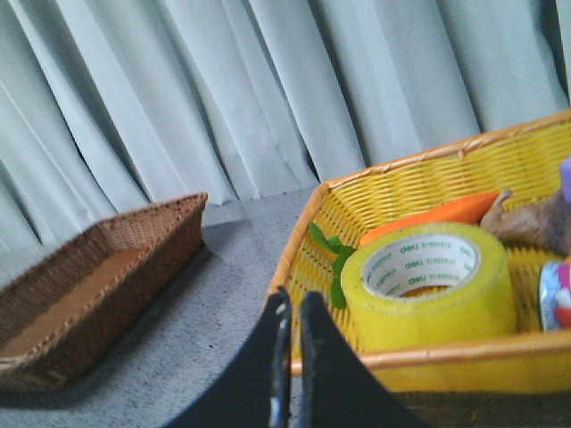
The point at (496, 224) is 2.9 centimeters above the tabletop.
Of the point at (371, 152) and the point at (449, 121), the point at (371, 152) is lower.
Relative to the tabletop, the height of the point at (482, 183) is 3.4 centimeters.
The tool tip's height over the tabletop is 16.1 centimeters.
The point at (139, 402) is 0.0 centimeters above the tabletop.
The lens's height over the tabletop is 23.0 centimeters.
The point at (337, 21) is 21.7 centimeters above the tabletop.
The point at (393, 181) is 5.2 centimeters above the tabletop.
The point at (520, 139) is 6.5 centimeters above the tabletop.
